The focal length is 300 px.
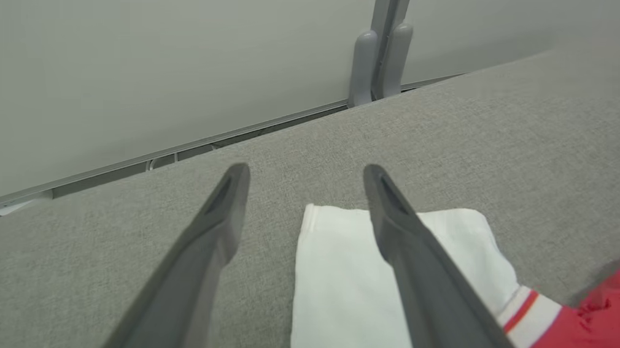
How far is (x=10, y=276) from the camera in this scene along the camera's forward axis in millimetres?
207

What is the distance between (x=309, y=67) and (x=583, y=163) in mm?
416

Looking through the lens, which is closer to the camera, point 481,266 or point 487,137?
point 481,266

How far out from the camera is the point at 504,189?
21.1 cm

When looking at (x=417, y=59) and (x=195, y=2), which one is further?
(x=417, y=59)

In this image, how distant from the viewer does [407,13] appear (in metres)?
0.497

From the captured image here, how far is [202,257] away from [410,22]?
568mm

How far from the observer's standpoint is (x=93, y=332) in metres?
0.182

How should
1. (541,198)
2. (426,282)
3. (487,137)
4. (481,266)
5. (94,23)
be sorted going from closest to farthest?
(426,282) → (481,266) → (541,198) → (487,137) → (94,23)

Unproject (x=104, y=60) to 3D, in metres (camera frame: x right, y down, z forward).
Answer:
(-0.284, -0.157, 0.401)

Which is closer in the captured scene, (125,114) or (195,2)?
(195,2)

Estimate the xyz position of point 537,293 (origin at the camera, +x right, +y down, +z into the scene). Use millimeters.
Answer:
(125, 66, 164)

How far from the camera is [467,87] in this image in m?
0.287

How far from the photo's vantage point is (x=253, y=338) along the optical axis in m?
0.174

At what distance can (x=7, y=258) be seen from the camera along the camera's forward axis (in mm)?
216

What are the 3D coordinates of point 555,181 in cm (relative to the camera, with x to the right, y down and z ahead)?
(17.8, 0.5, 21.1)

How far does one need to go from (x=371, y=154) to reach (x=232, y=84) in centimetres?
35.1

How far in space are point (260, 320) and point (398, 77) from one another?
1.872ft

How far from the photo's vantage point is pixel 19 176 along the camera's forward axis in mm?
533

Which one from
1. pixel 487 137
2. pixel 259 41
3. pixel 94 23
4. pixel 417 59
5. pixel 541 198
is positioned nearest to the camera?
pixel 541 198

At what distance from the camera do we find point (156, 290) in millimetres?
63

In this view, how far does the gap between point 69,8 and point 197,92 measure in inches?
7.73

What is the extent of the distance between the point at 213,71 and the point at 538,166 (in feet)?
1.452
